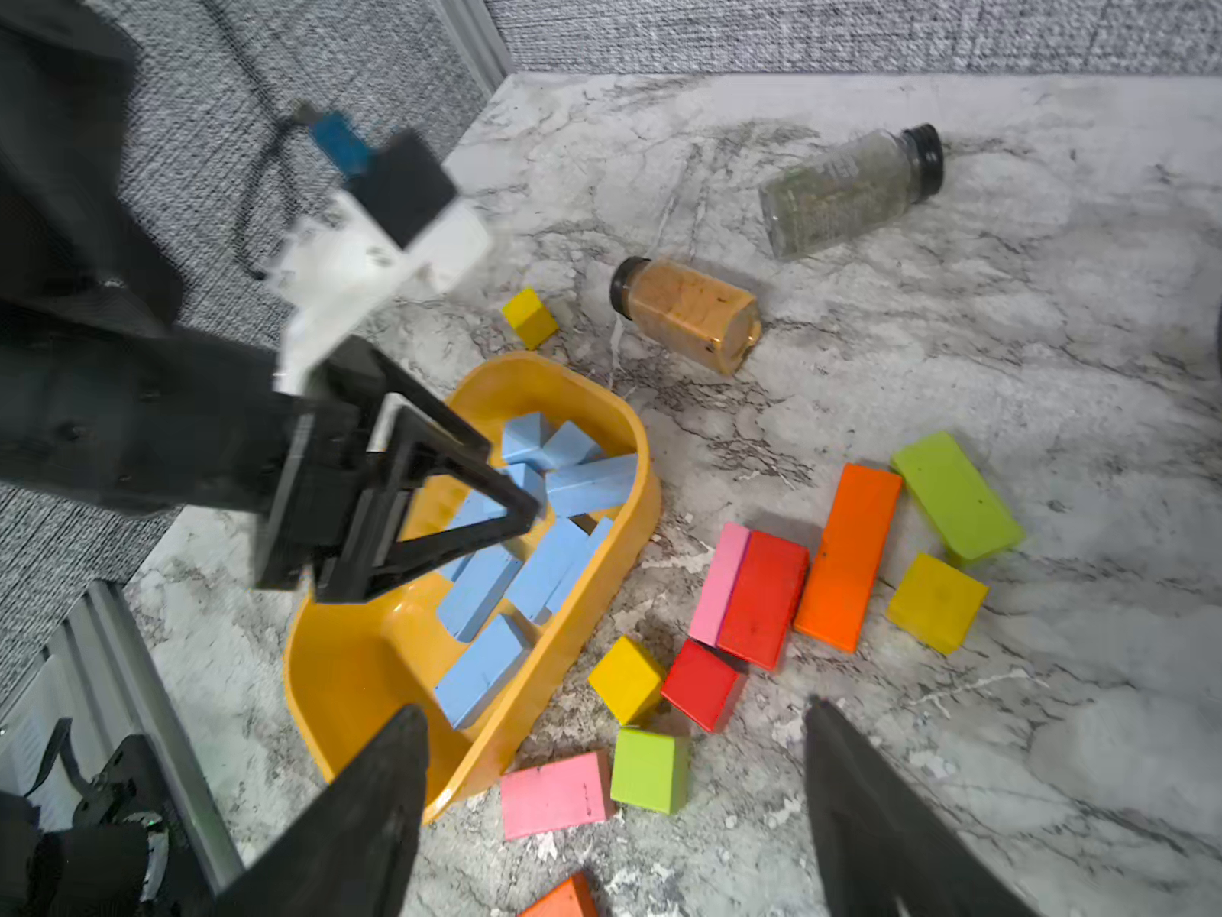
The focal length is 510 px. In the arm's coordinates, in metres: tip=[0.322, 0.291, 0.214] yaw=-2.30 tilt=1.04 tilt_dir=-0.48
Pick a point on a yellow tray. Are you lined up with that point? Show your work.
Yellow tray: at (347, 674)
Spot straight below the gripper: (767, 755)
Offset right in the image ≈ -0.262 m
Offset up in the image ≈ 0.041 m
Image right, in the arm's axes = (cos(yaw), sin(yaw)) = (cos(-2.30), sin(-2.30)) = (-0.666, -0.746)
Image up, in the arm's axes = (-sin(yaw), cos(yaw)) = (0.746, -0.666)
Move = offset right · image right + offset up · image up = -0.262 · (-0.666, -0.746) + 0.041 · (0.746, -0.666) = (0.205, 0.168) m
New position = tip + move = (0.322, 0.291) + (0.205, 0.168) = (0.527, 0.459) m
Length of the move = √(0.205² + 0.168²) = 0.265 m
Lined up (within 0.02 m)? 0.265 ≥ 0.02, so no
